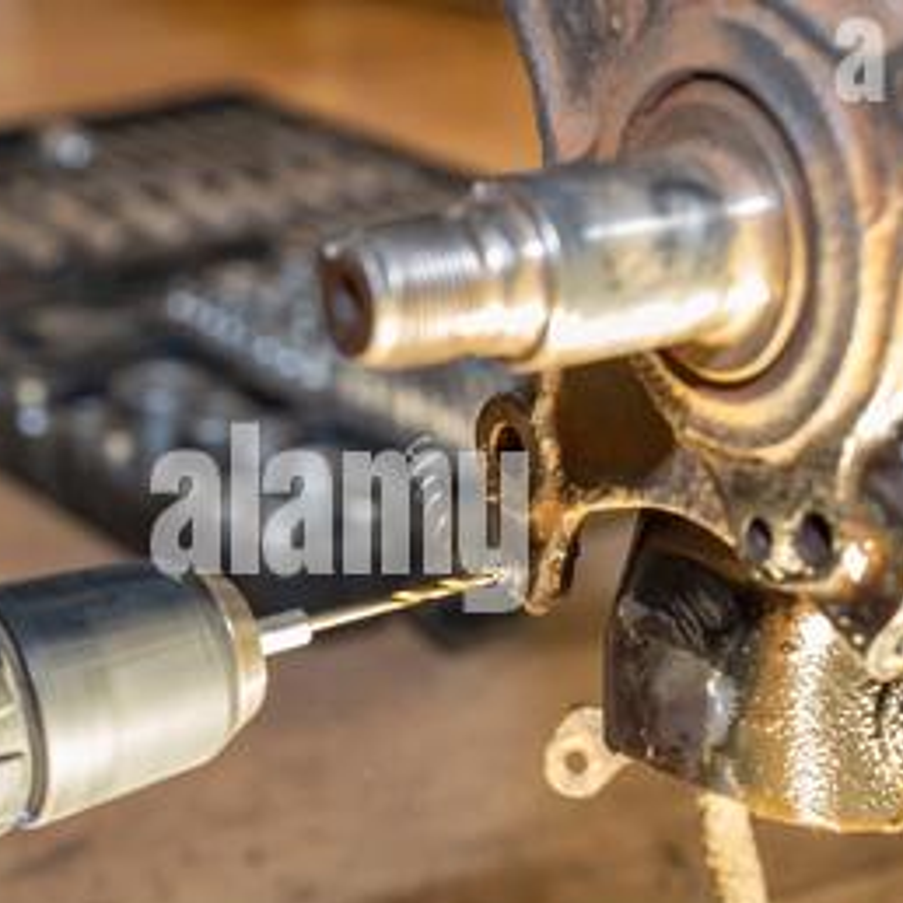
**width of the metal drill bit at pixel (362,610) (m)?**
0.004 m

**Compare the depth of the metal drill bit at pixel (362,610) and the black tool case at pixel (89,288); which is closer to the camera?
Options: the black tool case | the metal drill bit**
the metal drill bit

